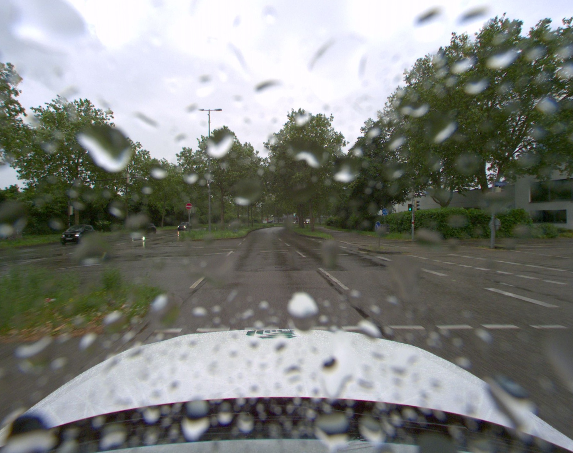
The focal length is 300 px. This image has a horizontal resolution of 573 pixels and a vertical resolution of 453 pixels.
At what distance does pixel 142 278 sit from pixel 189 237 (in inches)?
795

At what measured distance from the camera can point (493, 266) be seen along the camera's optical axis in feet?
34.2

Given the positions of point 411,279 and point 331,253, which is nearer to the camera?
point 411,279

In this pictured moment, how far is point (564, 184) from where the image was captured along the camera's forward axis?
5148cm

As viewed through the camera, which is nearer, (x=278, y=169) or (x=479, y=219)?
(x=479, y=219)

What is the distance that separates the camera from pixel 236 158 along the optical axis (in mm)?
33624

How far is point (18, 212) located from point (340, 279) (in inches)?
1467

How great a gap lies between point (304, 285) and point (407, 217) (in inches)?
975

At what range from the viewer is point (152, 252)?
51.0 ft

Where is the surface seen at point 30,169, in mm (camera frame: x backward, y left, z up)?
(-24378, 22524, 4925)

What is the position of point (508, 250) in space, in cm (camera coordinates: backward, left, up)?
(-1515, -1065, -113)

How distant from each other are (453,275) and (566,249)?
11.3m

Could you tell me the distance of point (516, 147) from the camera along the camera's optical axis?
29154 mm

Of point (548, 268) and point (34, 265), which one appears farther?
point (548, 268)

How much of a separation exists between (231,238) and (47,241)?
14904 millimetres

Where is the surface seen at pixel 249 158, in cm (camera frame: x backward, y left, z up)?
(-3601, 468, 832)

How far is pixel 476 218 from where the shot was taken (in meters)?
25.0

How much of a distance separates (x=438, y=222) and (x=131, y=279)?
24.0 m

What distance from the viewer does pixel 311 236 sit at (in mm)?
30934

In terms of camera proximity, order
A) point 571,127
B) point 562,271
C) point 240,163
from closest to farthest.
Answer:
1. point 562,271
2. point 571,127
3. point 240,163

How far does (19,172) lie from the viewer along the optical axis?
1020 inches

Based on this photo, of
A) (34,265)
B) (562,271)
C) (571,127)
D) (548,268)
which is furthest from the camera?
(571,127)

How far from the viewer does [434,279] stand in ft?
25.8
